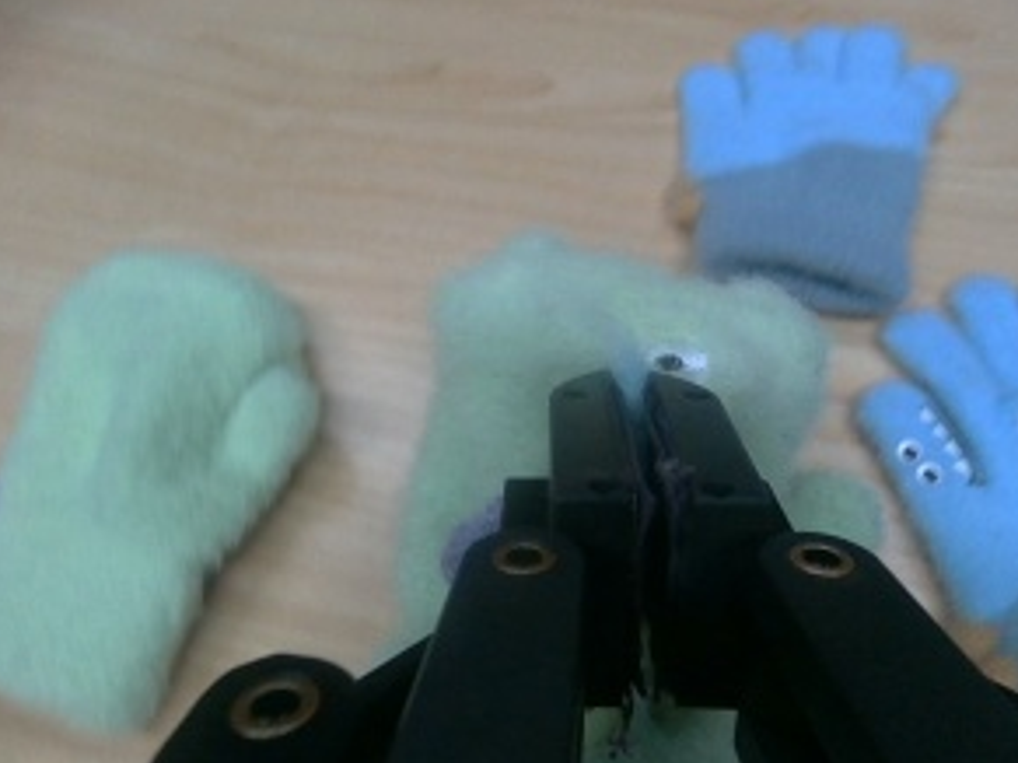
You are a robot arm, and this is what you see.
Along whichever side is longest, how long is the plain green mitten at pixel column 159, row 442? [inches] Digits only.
4.2
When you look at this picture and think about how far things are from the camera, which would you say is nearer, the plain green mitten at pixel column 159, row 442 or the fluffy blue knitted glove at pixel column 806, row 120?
plain green mitten
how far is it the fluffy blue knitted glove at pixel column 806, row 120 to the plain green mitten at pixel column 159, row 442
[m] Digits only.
0.208
